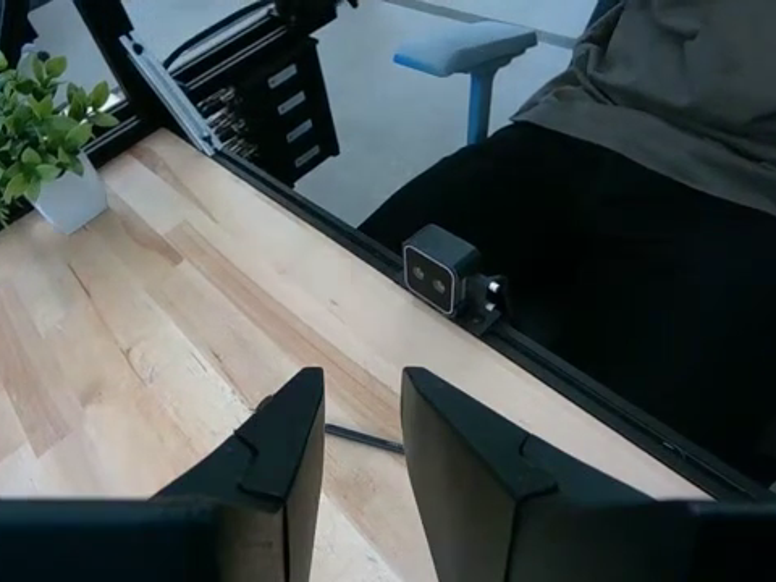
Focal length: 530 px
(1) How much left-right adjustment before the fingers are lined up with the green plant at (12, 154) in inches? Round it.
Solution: 10 to the left
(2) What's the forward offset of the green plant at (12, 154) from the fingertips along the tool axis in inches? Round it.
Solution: 14
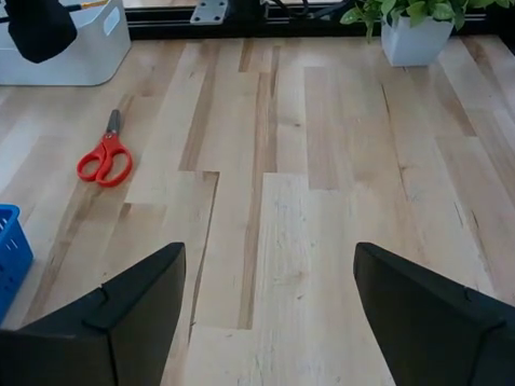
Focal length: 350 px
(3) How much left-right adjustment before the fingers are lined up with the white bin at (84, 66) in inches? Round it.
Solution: 8 to the left
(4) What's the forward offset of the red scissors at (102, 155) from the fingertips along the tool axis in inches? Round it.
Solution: 10
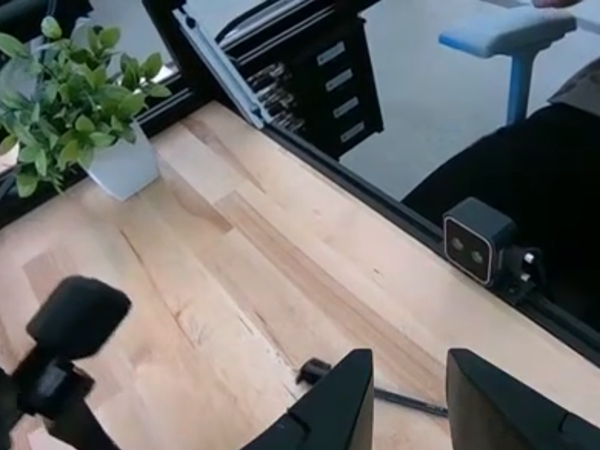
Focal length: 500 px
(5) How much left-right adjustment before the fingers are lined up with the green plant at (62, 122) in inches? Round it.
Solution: 11 to the left
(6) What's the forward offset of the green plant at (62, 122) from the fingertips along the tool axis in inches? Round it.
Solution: 14
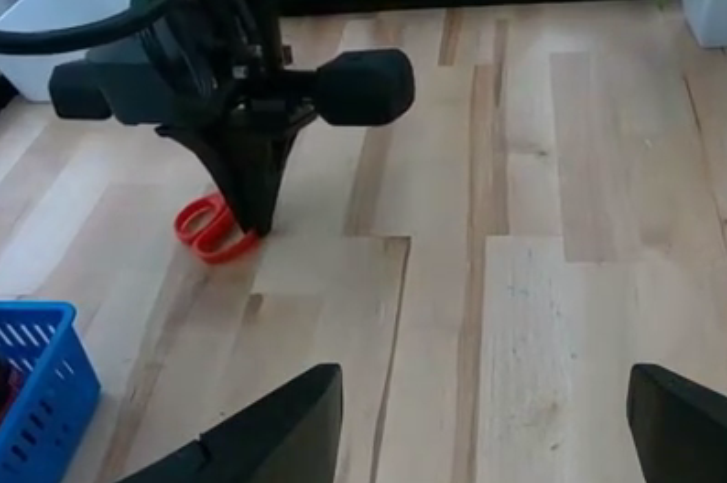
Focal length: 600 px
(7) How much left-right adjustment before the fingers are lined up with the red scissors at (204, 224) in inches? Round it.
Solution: 6 to the left
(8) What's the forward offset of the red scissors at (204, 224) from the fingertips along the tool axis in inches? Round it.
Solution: 10
